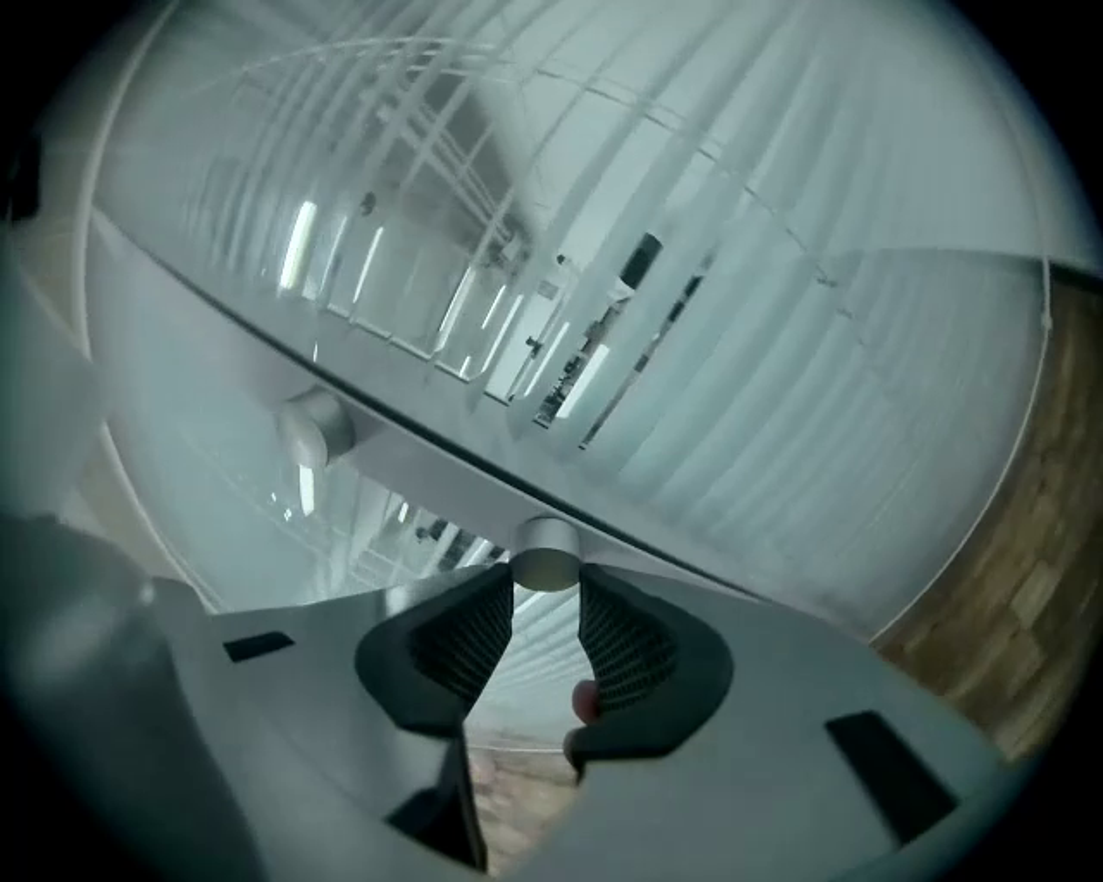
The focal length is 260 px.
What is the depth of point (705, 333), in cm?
8.5
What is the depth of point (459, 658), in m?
0.064
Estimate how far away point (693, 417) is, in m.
0.099
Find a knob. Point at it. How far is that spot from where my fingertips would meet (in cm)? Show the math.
Where the fingertips would meet: pixel (533, 558), depth ≈ 10.7 cm
Knob: pixel (543, 557), depth ≈ 9.8 cm
Ahead = object depth − fingertip depth = 9.8 − 10.7 = -0.9 cm
Right of the fingertips ≈ 0.5 cm
Down from the fingertips ≈ -0.5 cm
Straight-line distance = √(ahead² + right² + down²) = √((-0.9)² + 0.5² + (-0.5)²) = 1.1 cm
